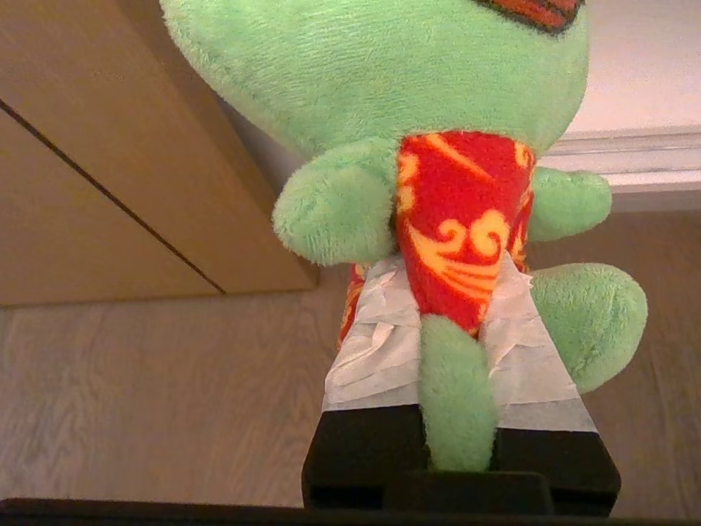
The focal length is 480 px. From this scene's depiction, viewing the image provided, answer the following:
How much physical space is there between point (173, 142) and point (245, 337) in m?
0.39

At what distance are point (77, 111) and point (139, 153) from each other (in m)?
0.06

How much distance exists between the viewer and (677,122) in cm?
69.3

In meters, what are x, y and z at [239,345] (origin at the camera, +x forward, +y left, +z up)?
(0.762, 0.172, -0.131)

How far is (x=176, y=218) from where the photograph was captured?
571 millimetres

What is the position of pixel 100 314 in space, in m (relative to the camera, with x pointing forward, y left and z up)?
(0.839, 0.422, -0.088)

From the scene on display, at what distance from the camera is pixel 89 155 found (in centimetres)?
47.1

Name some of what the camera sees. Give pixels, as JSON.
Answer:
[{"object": "green frog", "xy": [435, 110]}]

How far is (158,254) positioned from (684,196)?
2.549ft

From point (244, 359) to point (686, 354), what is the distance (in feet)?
2.13

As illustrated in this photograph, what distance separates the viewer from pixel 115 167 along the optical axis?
1.599 ft

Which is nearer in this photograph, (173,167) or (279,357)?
(173,167)

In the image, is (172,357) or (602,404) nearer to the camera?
(602,404)

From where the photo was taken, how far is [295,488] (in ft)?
2.13

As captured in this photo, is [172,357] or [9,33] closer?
[9,33]

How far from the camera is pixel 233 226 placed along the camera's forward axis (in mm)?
585

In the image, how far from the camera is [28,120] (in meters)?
0.43

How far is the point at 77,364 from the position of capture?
0.81 m
